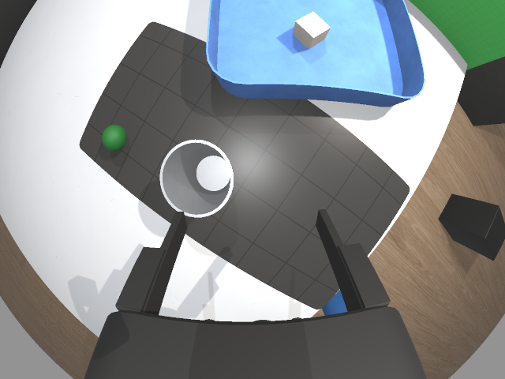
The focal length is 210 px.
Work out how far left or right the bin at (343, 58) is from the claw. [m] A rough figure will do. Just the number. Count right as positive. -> 0.14
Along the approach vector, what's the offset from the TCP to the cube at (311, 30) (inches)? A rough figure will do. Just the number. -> 6
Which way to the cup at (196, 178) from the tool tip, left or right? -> left
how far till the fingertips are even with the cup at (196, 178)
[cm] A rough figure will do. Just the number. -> 12
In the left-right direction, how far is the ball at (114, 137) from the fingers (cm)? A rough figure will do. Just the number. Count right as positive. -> -19
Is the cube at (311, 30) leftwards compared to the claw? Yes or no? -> no
